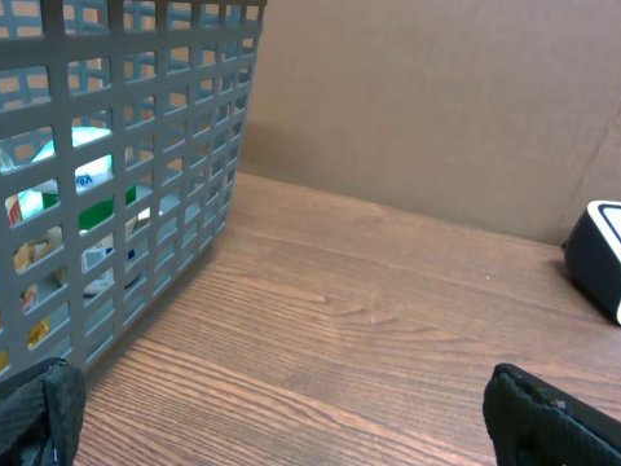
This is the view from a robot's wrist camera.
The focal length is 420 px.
[request] Which has the larger distance to the camera, pixel (x=258, y=418) or pixel (x=510, y=343)?
[reply] Pixel (x=510, y=343)
[request] What is the Euclidean distance between pixel (x=352, y=227) and pixel (x=298, y=132)?
[reply] About 0.180 m
[request] Tell me which of pixel (x=352, y=227) and pixel (x=215, y=278) is more distant from the lens.
[reply] Pixel (x=352, y=227)
